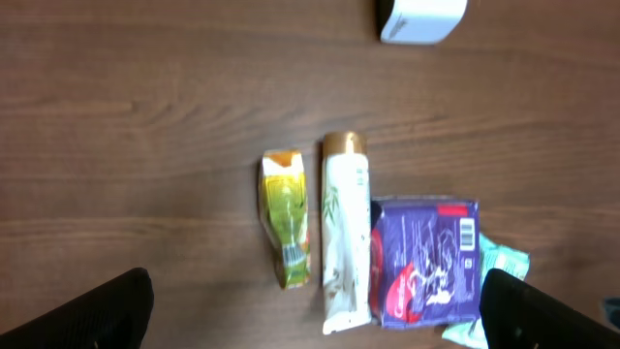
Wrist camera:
How far apart sideways are the gripper tips and the white bottle at pixel (345, 209), and in what direction (centimetres)? A rough figure will do. Digits only. Count right as positive.
+3
What's the depth to the white bottle at pixel (345, 209) (centimetres)? A rough figure will do. Digits only.
32
